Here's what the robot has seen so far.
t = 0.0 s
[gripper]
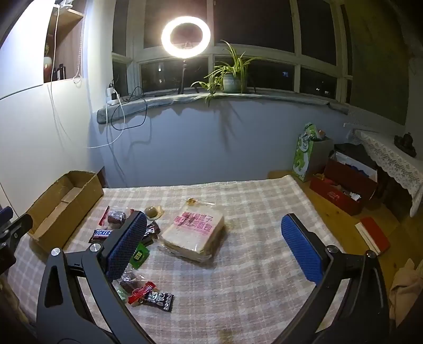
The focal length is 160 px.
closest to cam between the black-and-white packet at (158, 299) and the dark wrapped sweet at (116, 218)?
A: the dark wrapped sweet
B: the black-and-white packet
B: the black-and-white packet
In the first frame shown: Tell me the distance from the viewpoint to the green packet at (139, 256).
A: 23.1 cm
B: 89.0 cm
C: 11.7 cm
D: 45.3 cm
A: 23.1 cm
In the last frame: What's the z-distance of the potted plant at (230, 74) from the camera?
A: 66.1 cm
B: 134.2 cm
A: 66.1 cm
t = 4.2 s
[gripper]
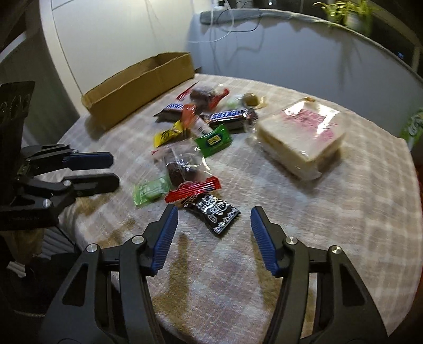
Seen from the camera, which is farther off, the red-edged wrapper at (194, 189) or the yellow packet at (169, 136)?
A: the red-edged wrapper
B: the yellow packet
B: the yellow packet
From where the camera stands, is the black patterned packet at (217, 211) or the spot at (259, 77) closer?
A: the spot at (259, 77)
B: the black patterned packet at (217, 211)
B: the black patterned packet at (217, 211)
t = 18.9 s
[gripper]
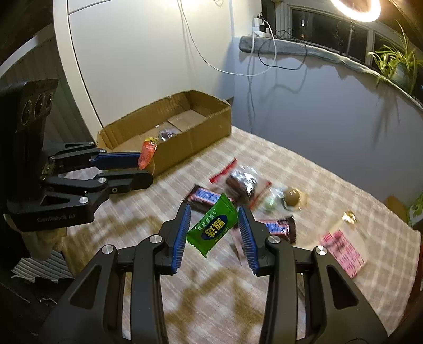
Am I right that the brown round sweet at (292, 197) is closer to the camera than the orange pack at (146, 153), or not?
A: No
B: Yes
A: No
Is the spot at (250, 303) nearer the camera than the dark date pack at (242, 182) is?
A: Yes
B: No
A: Yes
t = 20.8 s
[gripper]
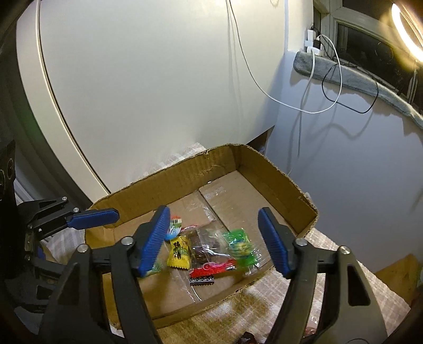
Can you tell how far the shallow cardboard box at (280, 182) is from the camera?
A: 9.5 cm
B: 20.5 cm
B: 20.5 cm
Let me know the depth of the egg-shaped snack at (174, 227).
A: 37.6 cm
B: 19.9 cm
B: 19.9 cm
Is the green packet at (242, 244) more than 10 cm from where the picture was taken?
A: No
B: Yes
B: Yes
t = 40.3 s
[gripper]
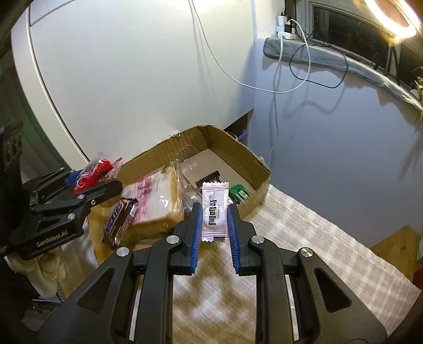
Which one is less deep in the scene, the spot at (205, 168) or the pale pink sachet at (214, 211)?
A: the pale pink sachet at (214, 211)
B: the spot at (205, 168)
A: the pale pink sachet at (214, 211)
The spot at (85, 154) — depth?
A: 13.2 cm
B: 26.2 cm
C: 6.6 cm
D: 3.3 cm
B: 26.2 cm
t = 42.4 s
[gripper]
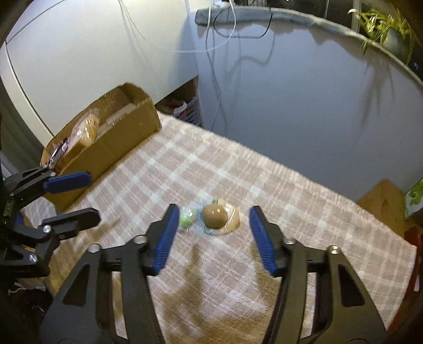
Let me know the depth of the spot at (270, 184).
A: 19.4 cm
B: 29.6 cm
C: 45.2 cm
A: 19.4 cm
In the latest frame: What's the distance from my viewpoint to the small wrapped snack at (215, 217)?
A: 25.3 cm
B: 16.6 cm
B: 16.6 cm
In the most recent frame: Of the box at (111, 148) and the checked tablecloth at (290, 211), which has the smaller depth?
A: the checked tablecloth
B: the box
A: the checked tablecloth
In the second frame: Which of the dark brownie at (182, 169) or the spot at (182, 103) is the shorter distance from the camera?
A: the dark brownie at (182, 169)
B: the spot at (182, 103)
A: the dark brownie at (182, 169)
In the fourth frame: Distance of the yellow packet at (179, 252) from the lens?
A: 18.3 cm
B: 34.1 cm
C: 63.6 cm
A: 18.3 cm
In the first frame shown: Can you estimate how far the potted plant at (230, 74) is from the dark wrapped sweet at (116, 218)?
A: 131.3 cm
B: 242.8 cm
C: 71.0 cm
C: 71.0 cm
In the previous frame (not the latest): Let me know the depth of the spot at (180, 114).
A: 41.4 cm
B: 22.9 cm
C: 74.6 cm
A: 41.4 cm
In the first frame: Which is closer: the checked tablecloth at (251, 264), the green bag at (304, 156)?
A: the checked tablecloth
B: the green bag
A: the checked tablecloth
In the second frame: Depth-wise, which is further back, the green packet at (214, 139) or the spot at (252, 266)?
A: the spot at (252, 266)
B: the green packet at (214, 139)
B: the green packet at (214, 139)
